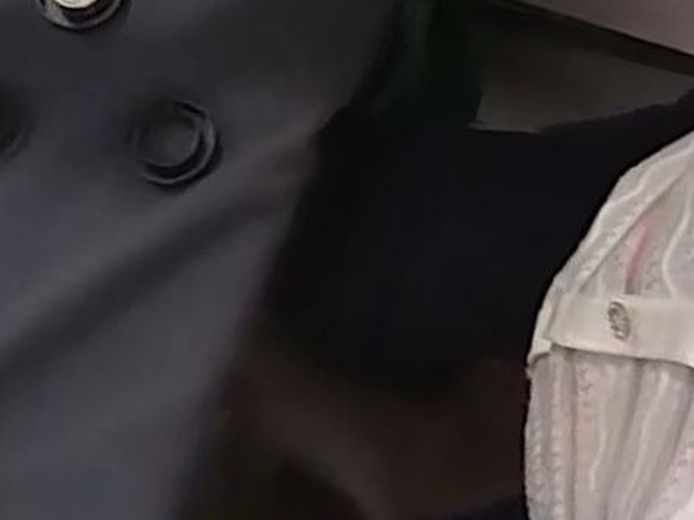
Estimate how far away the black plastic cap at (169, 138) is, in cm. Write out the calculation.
Edges: (174, 99), (174, 187)
True size ≈ 3.3 cm
Size in the image = 187 - 99 = 88 px
Focal length ≈ 990 px
Depth = focal length × true size / size in the image = 990 × 3.3 / 88 = 37.1 cm
